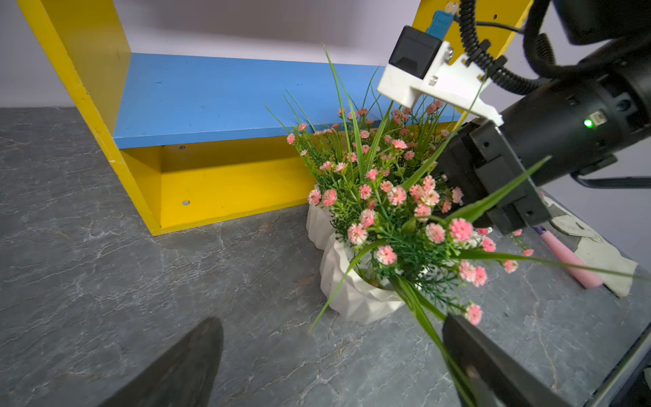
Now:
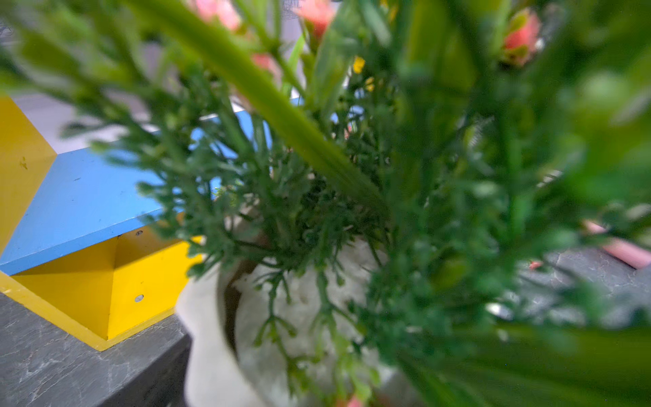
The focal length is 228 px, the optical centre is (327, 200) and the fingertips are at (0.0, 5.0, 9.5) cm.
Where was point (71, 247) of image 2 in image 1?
[163, 141]
